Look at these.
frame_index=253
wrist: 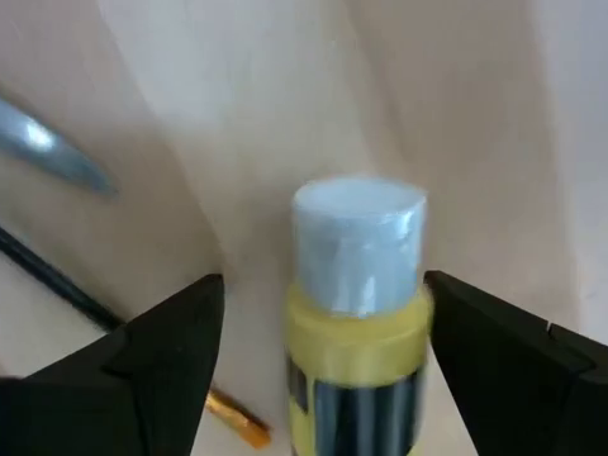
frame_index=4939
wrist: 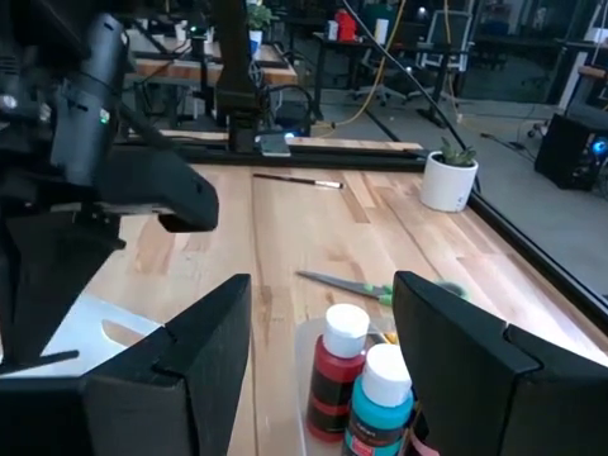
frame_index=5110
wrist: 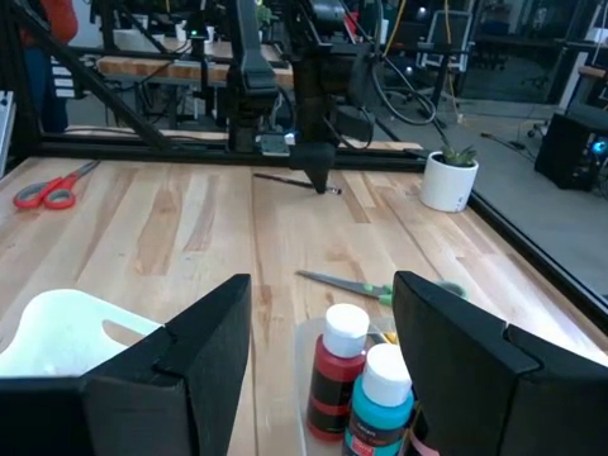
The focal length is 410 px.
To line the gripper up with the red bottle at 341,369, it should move 18 mm to the right and 111 mm down.
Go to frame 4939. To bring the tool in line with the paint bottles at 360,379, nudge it right.
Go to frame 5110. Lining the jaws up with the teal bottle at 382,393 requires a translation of 39 mm to the right and 109 mm down.
